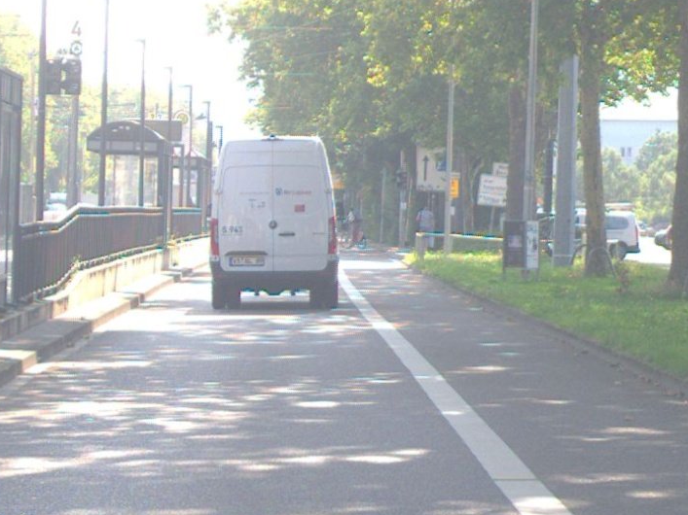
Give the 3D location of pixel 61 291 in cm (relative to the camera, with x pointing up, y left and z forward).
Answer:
(-39, 335, 3962)

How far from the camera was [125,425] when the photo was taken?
22.2m

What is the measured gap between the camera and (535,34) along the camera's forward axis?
71102mm

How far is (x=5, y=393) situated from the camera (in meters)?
25.2

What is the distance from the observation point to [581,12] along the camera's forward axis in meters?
63.8

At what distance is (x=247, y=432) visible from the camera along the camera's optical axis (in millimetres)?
21487

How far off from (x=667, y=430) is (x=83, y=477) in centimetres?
486

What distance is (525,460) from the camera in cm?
1922

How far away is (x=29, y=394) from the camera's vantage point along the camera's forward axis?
25578mm

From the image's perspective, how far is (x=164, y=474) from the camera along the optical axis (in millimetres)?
18293

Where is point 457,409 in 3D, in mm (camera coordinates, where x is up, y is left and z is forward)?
(-1092, -821, 24142)

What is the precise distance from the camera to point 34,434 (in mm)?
21348

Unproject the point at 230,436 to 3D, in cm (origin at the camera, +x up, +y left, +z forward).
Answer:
(-113, 72, 2119)
